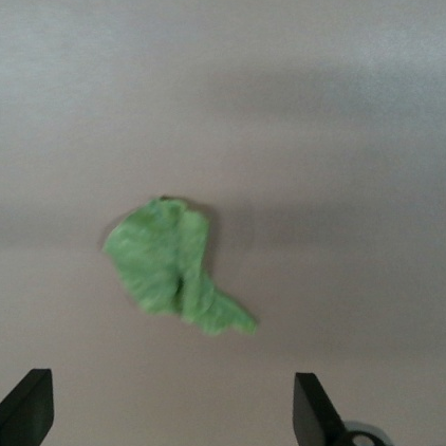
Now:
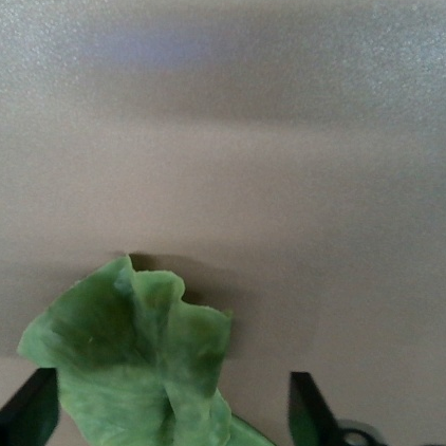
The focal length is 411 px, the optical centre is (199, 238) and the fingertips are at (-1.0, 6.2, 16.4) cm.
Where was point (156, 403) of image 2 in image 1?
[173, 279]
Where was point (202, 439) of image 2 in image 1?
[198, 298]
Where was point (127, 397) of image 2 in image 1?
[157, 275]
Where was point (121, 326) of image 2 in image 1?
[157, 228]
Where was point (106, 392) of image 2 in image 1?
[146, 273]
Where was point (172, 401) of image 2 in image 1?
[181, 276]
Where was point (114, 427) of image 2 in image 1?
[150, 296]
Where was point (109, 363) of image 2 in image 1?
[148, 254]
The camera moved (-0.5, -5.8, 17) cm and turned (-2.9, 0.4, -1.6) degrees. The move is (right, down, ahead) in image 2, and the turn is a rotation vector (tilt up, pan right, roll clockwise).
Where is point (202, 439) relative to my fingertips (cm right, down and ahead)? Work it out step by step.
In image 1: (198, 298)
Lens distortion: small
With the camera's turn undone = (198, 298) rotated by (2.9, -0.4, 1.6) degrees = (194, 277)
Shift in y = 277 - 439 = -162 px
Pixels from centre = 277 - 238 = 39 px
Depth = (focal length * move down - pixels from centre * move ahead) / shift = (411 * (-5.8) - 39 * 17) / (-162) = (-2383.8 - 663) / (-162) = -3046.8 / (-162) = 18.8 cm
Right of the camera = (x - centre x) * depth / focal length = (202 - 199) * 18.8 / 411 = 0.1 cm
Down from the camera = (y - centre y) * depth / focal length = (439 - 238) * 18.8 / 411 = 9.2 cm
From the fingertips = (right, down, depth) - fingertips = (0.1, 9.2, 18.8) - (-1.0, 6.2, 16.4) = (1.1, 3.0, 2.4) cm
Is that point where the fingertips would close? no
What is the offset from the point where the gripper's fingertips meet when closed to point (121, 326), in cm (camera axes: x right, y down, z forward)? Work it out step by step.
In image 1: (157, 228)
Lens distortion: small
With the camera's turn undone = (157, 228) rotated by (2.9, -0.4, 1.6) degrees = (155, 206)
Shift in y = 206 - 326 = -120 px
Pixels from centre = 206 - 238 = -32 px
Depth = (focal length * move down - pixels from centre * move ahead) / shift = (411 * (-5.8) - (-32) * 17) / (-120) = (-2383.8 - (-544)) / (-120) = -1839.8 / (-120) = 15.3 cm
Right of the camera = (x - centre x) * depth / focal length = (121 - 199) * 15.3 / 411 = -2.9 cm
Down from the camera = (y - centre y) * depth / focal length = (326 - 238) * 15.3 / 411 = 3.3 cm
From the fingertips = (right, down, depth) - fingertips = (-2.9, 3.3, 15.3) - (-1.0, 6.2, 16.4) = (-1.9, -2.9, -1.1) cm
Is that point where the fingertips would close? no
